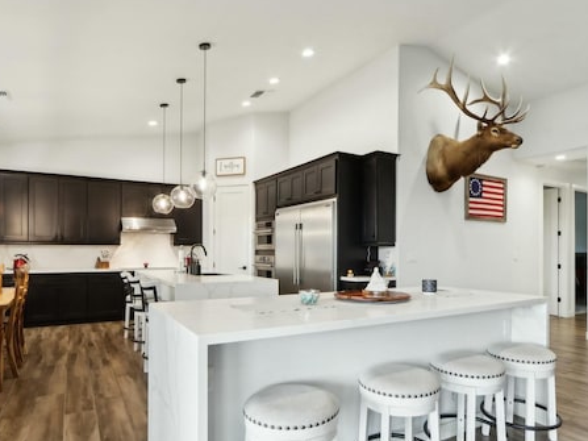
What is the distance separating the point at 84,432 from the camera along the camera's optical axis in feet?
9.08

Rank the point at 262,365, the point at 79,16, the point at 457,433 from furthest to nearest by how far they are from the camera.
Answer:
the point at 79,16 > the point at 457,433 > the point at 262,365

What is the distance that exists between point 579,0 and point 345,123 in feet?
9.61

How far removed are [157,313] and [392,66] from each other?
4.31m

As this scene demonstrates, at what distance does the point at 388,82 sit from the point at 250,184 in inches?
122

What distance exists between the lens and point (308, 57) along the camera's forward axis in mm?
5203

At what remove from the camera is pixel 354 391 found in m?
2.24

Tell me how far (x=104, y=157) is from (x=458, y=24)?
19.8 ft

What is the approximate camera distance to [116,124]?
6.91 metres

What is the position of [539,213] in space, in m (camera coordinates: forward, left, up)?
(6.61, -4.01, 0.11)

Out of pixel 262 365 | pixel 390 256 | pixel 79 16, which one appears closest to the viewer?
pixel 262 365

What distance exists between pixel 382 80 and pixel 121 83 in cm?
312

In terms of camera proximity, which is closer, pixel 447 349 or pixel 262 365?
pixel 262 365

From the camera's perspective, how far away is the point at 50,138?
724cm

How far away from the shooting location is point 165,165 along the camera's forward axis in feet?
26.8

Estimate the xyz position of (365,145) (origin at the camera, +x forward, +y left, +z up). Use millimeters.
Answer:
(5607, -954, 988)

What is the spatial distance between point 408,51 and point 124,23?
3252 mm

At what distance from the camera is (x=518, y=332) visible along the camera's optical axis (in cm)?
284

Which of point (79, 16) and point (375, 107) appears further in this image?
point (375, 107)

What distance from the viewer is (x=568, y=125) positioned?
575cm

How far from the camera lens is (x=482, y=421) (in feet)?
8.51

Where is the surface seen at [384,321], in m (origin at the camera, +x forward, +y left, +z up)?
(1.92, -0.43, -0.47)

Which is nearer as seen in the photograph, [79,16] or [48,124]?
[79,16]
